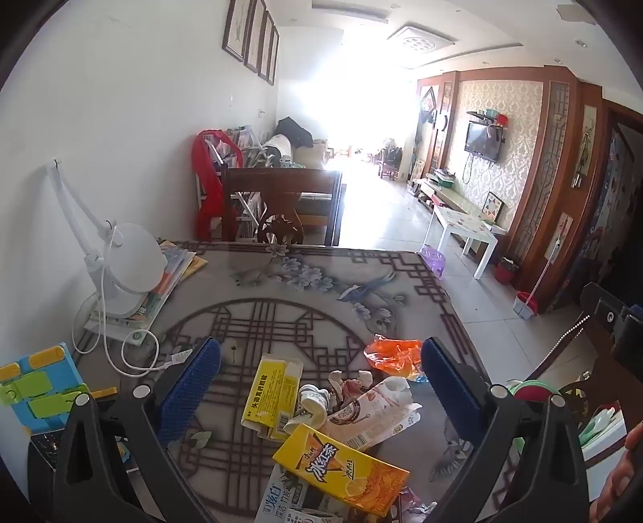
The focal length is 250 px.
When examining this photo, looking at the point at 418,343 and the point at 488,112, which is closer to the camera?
the point at 418,343

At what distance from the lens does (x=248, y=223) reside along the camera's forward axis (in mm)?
1128

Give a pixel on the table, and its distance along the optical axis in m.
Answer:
(306, 290), 0.570 m

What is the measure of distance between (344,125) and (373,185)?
4.541 ft

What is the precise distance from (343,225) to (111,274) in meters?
2.421

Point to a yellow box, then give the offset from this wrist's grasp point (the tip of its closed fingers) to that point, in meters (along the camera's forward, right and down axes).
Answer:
(273, 392), offset (0.179, -0.066, 0.134)

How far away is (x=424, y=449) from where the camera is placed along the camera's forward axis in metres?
0.283

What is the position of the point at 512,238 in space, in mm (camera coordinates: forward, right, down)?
(2026, 2023, -347)

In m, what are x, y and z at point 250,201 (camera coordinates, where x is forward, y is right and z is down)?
(1.215, -0.369, -0.360)

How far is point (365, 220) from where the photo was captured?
2.811 m

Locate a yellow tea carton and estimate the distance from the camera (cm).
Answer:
(342, 471), 18.4 cm

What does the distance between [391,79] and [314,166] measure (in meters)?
2.778

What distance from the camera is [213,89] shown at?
0.942 metres

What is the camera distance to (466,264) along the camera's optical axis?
225.1 centimetres

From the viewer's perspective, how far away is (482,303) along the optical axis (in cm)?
176.0

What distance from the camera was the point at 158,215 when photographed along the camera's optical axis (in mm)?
727

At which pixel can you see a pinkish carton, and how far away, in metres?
(372, 412), 0.267 metres

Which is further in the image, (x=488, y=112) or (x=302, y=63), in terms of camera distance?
(x=302, y=63)

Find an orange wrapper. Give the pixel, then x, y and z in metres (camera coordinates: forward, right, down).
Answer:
[392,356], at (0.386, 0.119, 0.143)

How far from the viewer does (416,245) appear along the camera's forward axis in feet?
8.065

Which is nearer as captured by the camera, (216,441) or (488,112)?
(216,441)

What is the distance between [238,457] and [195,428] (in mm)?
79

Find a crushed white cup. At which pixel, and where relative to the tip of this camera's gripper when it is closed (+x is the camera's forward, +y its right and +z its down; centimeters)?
(316,402), offset (12.8, -0.6, 11.7)
